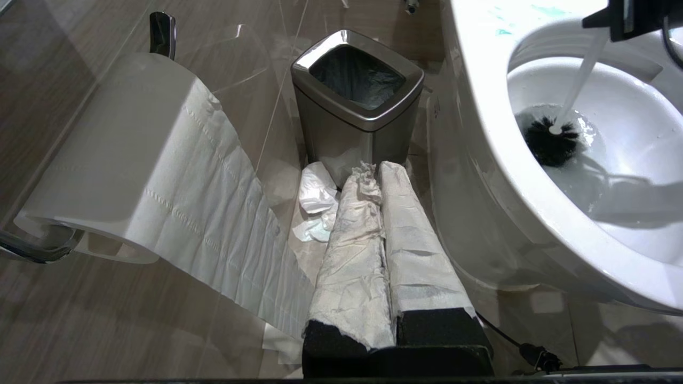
### After mirroring the image top-to-bottom, is the toilet paper roll on the right or left side?
(1) left
(2) right
1

### Would the horizontal pixel coordinate of the centre be smaller than that of the toilet paper roll?
(1) no
(2) yes
1

